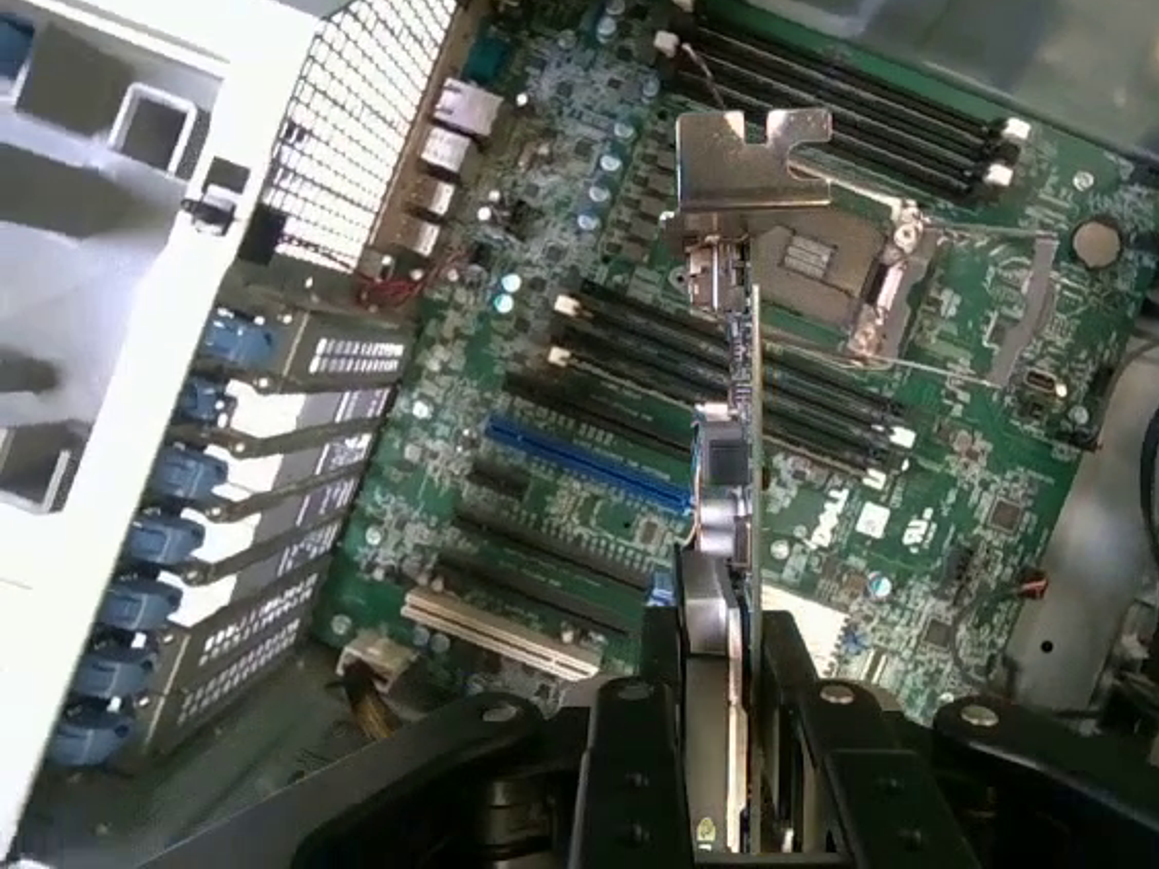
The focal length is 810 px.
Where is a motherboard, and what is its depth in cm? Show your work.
Pixel: (948, 319)
Edge pixels: (426, 290), (1063, 503)
Apparent size = √((1063 - 426)² + (503 - 290)²) = 672 px
Real size ≈ 28.7 cm
Depth = focal length · real size / apparent size = 810 · 28.7 / 672 = 34.6 cm
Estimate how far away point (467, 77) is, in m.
0.330
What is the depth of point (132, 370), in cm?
19.5
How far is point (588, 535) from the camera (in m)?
0.346
